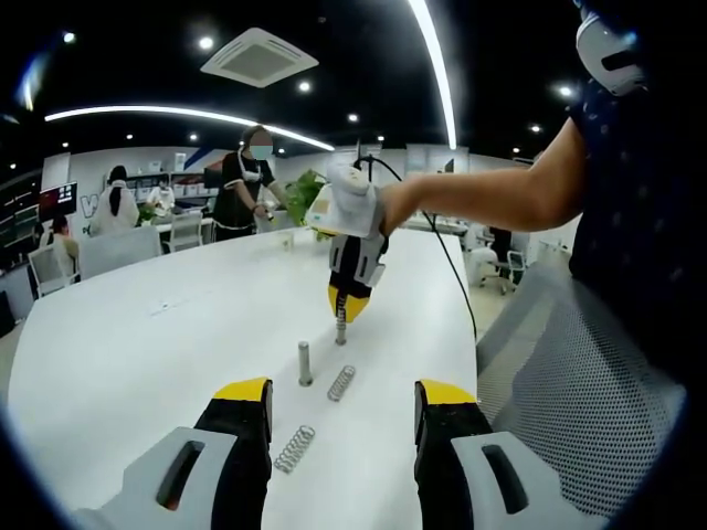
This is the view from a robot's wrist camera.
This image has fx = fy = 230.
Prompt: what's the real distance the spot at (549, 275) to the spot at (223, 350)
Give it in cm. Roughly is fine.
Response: 47 cm.

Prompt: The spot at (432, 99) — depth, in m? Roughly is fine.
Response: 2.85 m.

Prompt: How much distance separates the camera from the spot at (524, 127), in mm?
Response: 2719 mm.

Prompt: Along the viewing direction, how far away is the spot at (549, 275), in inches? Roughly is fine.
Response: 9 in.

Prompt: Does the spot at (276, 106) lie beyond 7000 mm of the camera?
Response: No.

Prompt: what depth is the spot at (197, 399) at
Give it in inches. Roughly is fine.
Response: 8 in.

